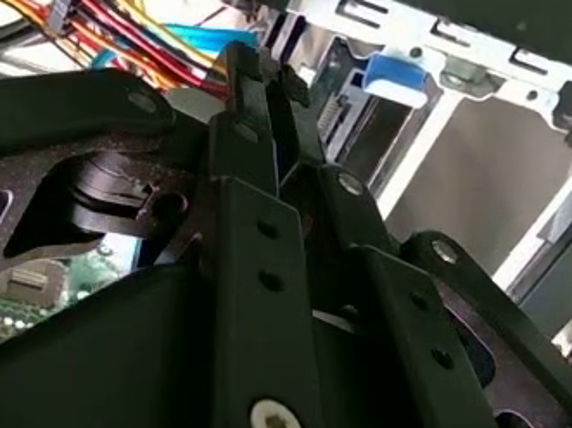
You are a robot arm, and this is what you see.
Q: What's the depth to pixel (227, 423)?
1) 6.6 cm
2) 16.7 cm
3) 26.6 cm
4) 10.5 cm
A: 1
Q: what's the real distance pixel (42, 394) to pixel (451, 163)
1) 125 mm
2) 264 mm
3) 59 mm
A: 2
